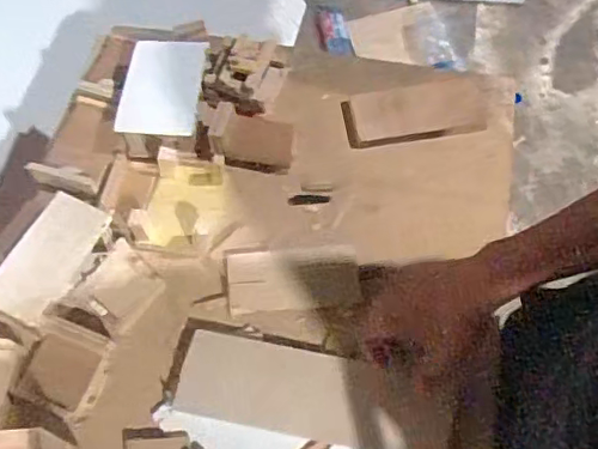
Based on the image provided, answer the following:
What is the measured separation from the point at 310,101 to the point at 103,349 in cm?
38.5

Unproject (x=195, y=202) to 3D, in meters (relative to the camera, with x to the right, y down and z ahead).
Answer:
(-0.114, -0.024, 0.732)

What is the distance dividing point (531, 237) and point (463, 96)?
31.9 cm

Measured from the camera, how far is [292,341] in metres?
0.669

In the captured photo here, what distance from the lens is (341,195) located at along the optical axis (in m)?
0.750

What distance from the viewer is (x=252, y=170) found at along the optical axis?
0.756m

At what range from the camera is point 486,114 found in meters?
0.794

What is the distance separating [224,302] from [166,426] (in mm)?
136

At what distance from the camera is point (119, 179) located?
736mm

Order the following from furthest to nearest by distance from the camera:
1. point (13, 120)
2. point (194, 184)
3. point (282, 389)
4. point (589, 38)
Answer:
1. point (589, 38)
2. point (13, 120)
3. point (194, 184)
4. point (282, 389)

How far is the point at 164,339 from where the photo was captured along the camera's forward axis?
671 mm

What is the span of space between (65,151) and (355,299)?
0.371 metres

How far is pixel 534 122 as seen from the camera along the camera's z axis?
1.640 m

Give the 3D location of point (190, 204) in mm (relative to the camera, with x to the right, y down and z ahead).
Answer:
(-119, -22, 730)

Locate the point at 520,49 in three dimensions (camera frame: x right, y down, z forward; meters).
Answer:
(0.585, -0.461, 1.772)

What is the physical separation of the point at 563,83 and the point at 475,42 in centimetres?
24.7

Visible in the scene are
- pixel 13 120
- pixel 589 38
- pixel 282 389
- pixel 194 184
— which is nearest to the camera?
pixel 282 389

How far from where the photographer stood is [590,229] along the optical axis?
497mm

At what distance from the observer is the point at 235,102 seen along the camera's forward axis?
80.2 centimetres

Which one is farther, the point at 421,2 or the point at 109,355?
the point at 421,2

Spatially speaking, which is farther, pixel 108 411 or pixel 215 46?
pixel 215 46

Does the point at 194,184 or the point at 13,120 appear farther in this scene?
the point at 13,120

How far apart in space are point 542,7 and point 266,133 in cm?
138.0
